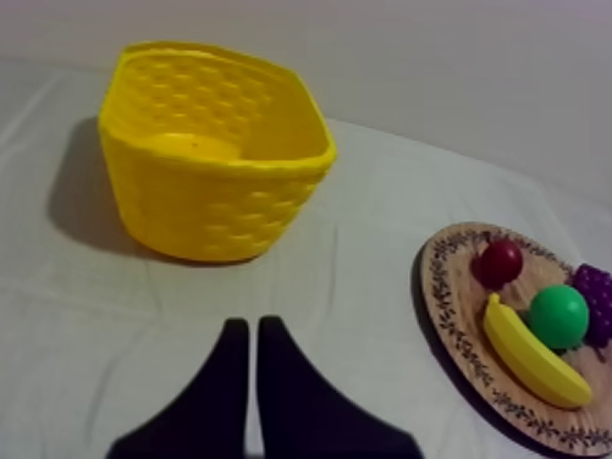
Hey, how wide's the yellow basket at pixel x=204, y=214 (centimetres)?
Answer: The yellow basket at pixel x=204, y=214 is approximately 17.3 cm in width.
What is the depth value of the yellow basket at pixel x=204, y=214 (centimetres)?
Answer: The camera sees the yellow basket at pixel x=204, y=214 at a depth of 35.6 cm.
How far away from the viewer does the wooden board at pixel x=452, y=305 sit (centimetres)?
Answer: The range from the camera to the wooden board at pixel x=452, y=305 is 42.8 cm.
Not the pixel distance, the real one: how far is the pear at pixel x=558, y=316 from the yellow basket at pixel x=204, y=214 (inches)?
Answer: The distance separating the pear at pixel x=558, y=316 and the yellow basket at pixel x=204, y=214 is roughly 13.8 in.
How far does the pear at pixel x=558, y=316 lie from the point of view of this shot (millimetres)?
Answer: The camera sees the pear at pixel x=558, y=316 at a depth of 382 mm.
